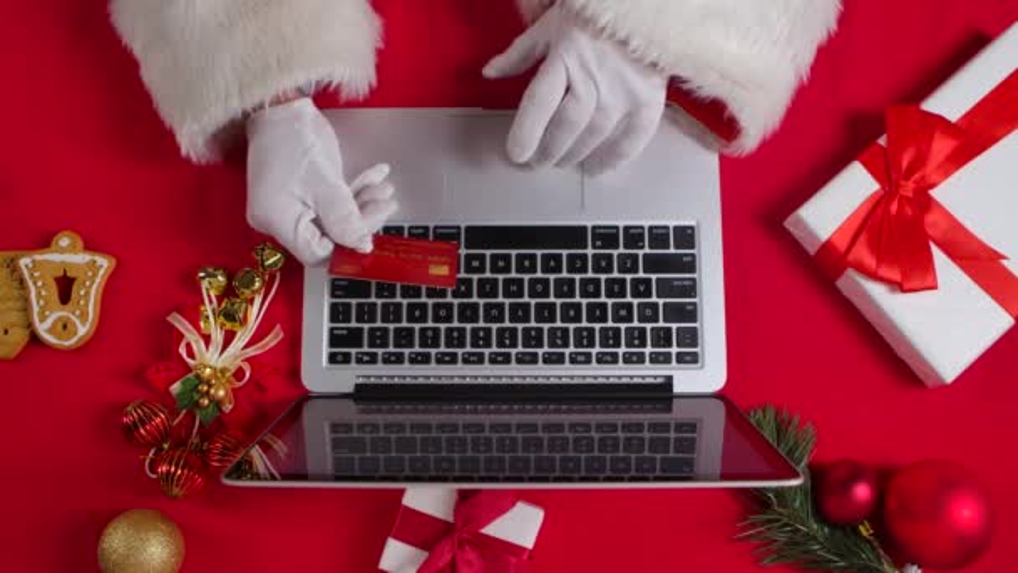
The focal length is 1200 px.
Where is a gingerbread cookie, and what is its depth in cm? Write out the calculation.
Pixel: (64, 290)
Opposite edges: (61, 349), (67, 232)
Size in the image = √((67 − 61)² + (349 − 232)²) = 117 px
Actual size ≈ 8.8 cm
Distance = focal length × actual size ÷ size in the image = 1200 × 8.8 ÷ 117 = 90.3 cm
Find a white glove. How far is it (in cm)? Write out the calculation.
Pixel: (310, 185)
Opposite edges: (255, 114), (364, 252)
Size in the image = √((364 − 255)² + (252 − 114)²) = 176 px
Actual size ≈ 12.6 cm
Distance = focal length × actual size ÷ size in the image = 1200 × 12.6 ÷ 176 = 85.9 cm
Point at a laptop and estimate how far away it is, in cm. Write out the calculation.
Pixel: (521, 325)
Opposite edges: (305, 351), (722, 305)
Size in the image = √((722 − 305)² + (351 − 305)²) = 420 px
Actual size ≈ 30.3 cm
Distance = focal length × actual size ÷ size in the image = 1200 × 30.3 ÷ 420 = 86.6 cm
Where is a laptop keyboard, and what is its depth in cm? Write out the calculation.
Pixel: (533, 302)
Opposite edges: (329, 322), (697, 285)
Size in the image = √((697 − 329)² + (322 − 285)²) = 370 px
Actual size ≈ 26.8 cm
Distance = focal length × actual size ÷ size in the image = 1200 × 26.8 ÷ 370 = 86.9 cm
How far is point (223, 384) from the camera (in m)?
0.88
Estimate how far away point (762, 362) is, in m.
0.89
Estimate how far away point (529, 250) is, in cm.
87.9
